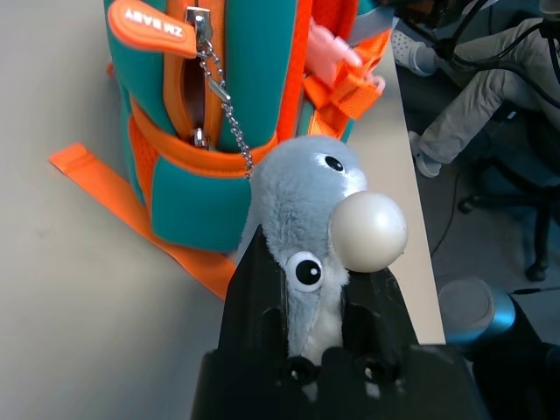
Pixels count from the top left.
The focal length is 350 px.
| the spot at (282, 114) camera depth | 0.179 m |
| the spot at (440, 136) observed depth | 1.472 m |
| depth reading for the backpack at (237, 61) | 0.133 m |
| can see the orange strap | true |
